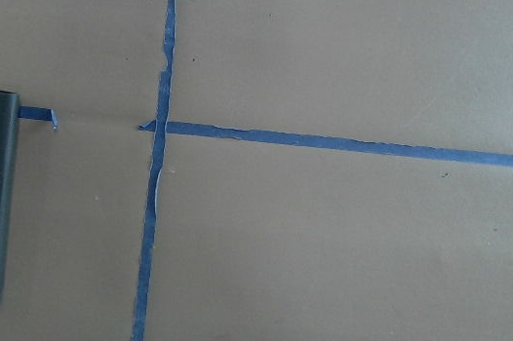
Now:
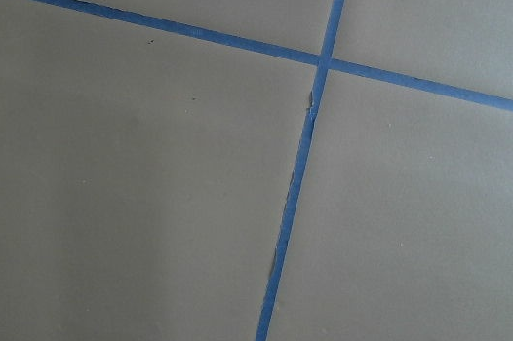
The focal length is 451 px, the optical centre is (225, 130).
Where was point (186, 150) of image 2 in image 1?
[493, 284]
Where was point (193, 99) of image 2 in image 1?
[495, 230]
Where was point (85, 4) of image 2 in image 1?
[372, 144]
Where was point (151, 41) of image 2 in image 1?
[445, 174]
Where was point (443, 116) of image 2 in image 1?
out of view
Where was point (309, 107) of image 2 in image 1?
out of view
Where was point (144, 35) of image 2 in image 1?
[437, 169]
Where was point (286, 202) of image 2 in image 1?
out of view
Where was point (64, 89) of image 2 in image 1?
[360, 237]
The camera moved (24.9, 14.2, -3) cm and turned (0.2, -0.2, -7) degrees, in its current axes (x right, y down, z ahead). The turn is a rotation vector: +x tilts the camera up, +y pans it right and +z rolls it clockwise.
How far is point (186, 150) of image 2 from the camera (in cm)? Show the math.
In image 1: (493, 284)
Lens distortion: small
Without the rotation = (493, 284) rotated by (-0.2, 0.2, 7) degrees = (475, 318)
Disparity in x = 475 − 186 = 289 px
Pixels from centre = 475 − 225 = 250 px
Depth = (focal length × move right − pixels from centre × move ahead) / disparity = (451 × 24.9 − 250 × (-3)) / 289 = (11229.9 − (-750)) / 289 = 11979.9 / 289 = 41.5 cm
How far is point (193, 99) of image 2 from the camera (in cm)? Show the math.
In image 1: (495, 230)
Lens distortion: small
Without the rotation = (495, 230) rotated by (-0.2, 0.2, 7) degrees = (483, 264)
Disparity in x = 483 − 193 = 290 px
Pixels from centre = 483 − 225 = 258 px
Depth = (focal length × move right − pixels from centre × move ahead) / disparity = (451 × 24.9 − 258 × (-3)) / 290 = (11229.9 − (-774)) / 290 = 12003.9 / 290 = 41.4 cm
